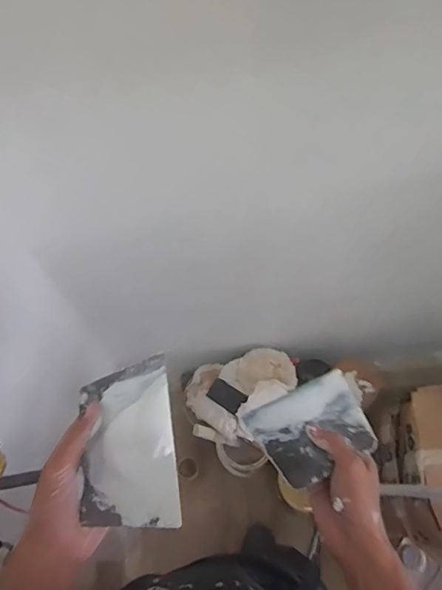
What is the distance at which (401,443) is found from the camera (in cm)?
131.3

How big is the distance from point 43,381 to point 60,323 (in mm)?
117

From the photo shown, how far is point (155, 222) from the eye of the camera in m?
0.823

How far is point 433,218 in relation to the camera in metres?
1.207

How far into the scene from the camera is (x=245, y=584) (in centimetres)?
47.9

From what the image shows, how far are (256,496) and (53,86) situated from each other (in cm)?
144.7

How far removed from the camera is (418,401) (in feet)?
4.165

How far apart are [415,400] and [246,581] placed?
930 millimetres

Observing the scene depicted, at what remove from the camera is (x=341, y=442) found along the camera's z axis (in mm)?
475

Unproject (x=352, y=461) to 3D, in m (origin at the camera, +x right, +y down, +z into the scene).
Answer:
(0.131, 0.166, 0.463)

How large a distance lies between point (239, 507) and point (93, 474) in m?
1.261

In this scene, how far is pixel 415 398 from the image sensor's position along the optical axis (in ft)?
4.189

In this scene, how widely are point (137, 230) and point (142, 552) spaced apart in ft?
3.466

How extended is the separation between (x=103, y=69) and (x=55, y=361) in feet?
1.688

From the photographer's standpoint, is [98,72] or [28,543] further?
[98,72]

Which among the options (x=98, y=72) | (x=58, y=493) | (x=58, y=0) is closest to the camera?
(x=58, y=493)

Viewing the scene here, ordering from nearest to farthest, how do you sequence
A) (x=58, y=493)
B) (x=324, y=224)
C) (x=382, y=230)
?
(x=58, y=493) → (x=324, y=224) → (x=382, y=230)

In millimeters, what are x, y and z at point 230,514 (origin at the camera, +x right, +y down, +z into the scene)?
(30, 702, 1489)

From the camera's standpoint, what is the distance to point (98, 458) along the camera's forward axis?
408 mm

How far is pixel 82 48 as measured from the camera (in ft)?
1.726

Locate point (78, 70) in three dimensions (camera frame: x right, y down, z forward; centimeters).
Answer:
(-16.5, -26.0, 54.1)

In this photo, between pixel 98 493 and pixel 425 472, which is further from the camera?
pixel 425 472

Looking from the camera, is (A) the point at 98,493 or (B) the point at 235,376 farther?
(B) the point at 235,376
